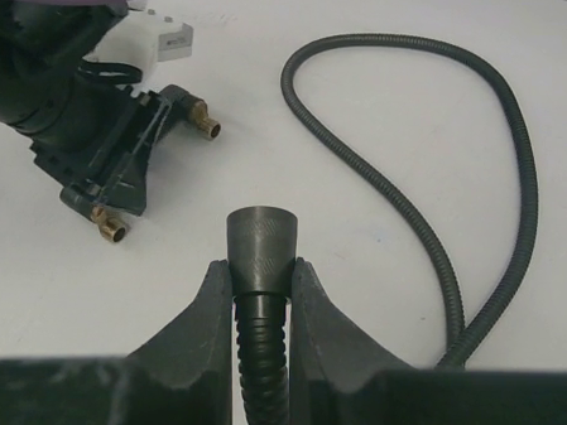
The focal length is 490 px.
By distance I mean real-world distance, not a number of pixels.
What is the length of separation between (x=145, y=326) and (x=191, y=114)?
0.723 ft

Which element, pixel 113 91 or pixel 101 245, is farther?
pixel 101 245

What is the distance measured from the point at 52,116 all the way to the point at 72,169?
0.169 ft

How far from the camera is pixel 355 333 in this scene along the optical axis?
91mm

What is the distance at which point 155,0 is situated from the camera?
0.68m

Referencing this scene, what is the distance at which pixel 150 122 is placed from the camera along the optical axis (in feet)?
1.27

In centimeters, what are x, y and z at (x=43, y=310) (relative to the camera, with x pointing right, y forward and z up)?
(-21.1, 42.5, -8.6)

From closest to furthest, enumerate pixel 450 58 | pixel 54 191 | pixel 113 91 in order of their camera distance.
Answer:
pixel 113 91, pixel 54 191, pixel 450 58

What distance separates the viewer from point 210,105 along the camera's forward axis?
0.55m

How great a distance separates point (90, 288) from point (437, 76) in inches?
16.19

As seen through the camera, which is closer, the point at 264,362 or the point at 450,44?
the point at 264,362

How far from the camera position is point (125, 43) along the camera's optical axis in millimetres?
356

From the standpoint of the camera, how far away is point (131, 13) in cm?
35.2

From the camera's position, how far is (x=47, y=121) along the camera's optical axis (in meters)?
0.33

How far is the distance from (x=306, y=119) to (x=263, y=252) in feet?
1.26

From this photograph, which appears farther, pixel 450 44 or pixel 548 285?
pixel 450 44

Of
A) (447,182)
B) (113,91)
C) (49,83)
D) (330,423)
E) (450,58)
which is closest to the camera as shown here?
(330,423)

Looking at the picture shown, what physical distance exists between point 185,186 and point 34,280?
0.16 m

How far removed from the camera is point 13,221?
48.5 centimetres

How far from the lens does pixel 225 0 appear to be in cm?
66.2

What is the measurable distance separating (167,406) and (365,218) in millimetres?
406

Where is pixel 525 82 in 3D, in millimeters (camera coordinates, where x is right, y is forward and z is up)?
(250, 512, 134)

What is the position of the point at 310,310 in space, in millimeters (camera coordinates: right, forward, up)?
(5, 101, -20)
